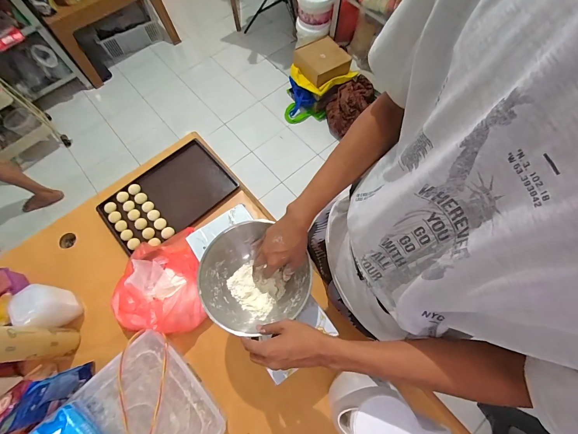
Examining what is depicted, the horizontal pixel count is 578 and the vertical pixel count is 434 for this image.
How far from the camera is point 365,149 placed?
446 mm

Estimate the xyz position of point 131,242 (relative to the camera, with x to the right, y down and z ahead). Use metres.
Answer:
(-0.456, 0.073, 0.802)

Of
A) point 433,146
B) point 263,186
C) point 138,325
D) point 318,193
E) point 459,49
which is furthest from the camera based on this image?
point 263,186

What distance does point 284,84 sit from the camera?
2040mm

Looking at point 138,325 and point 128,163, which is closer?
point 138,325

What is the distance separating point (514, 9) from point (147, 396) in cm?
81.4

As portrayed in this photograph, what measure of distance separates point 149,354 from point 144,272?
0.194 metres

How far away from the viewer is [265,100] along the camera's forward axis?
200.4 centimetres

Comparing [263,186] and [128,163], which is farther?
[128,163]

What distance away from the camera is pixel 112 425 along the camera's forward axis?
1.924ft

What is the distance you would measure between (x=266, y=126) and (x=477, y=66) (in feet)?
6.425

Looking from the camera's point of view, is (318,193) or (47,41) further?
(47,41)

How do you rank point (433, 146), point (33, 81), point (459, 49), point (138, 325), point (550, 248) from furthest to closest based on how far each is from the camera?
point (33, 81) > point (138, 325) > point (433, 146) > point (459, 49) > point (550, 248)

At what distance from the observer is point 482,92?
211mm

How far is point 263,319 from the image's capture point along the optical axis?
22.07 inches

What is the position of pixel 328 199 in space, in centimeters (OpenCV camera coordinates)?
(6.7, -3.0, 47.9)

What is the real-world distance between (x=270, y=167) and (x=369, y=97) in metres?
0.741

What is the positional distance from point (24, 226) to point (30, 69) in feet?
3.570

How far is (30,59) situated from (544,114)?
2708 mm

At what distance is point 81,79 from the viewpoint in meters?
2.088

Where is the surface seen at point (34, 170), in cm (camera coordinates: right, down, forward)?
(-151.8, -27.7, 165.9)

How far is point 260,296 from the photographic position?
58.7 cm

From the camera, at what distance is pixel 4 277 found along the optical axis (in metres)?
0.748
